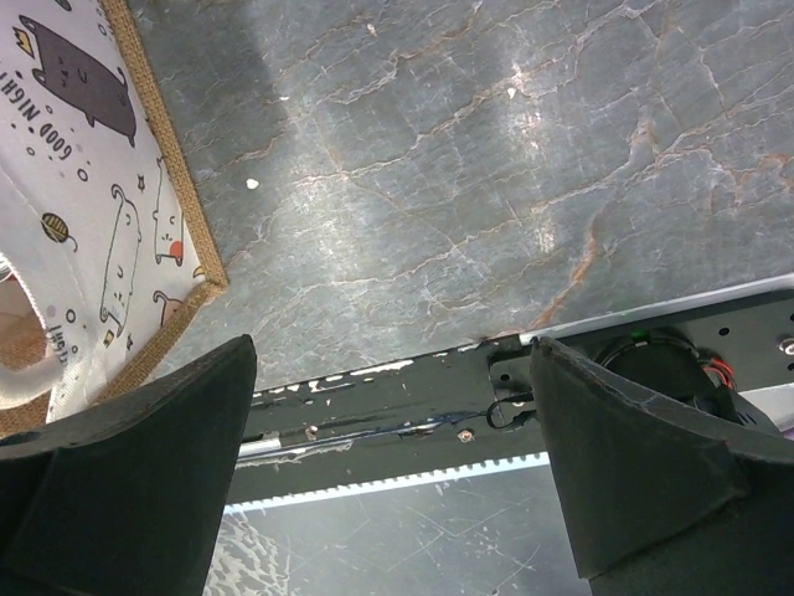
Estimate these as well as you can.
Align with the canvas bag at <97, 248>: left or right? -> left
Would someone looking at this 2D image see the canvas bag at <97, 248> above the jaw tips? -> yes
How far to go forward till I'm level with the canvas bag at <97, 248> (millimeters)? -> 71 mm
